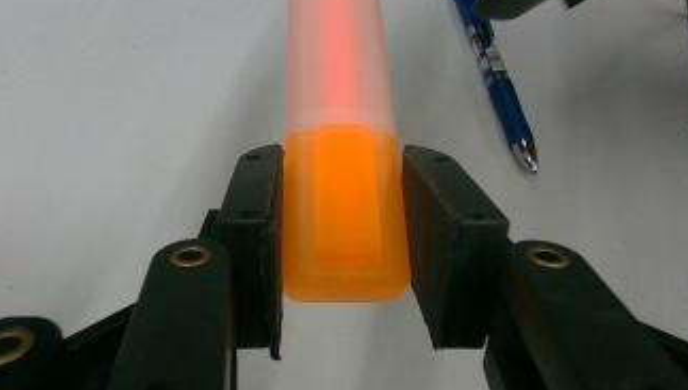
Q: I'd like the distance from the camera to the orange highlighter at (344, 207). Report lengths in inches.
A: 3.4 in
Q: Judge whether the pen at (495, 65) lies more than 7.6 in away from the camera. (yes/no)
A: yes
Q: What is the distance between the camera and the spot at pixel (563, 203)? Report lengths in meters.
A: 0.221 m
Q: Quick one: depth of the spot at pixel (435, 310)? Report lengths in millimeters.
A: 80 mm
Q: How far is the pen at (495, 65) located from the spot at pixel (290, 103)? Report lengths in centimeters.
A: 17.8 cm
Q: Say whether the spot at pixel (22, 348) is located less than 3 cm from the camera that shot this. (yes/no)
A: no
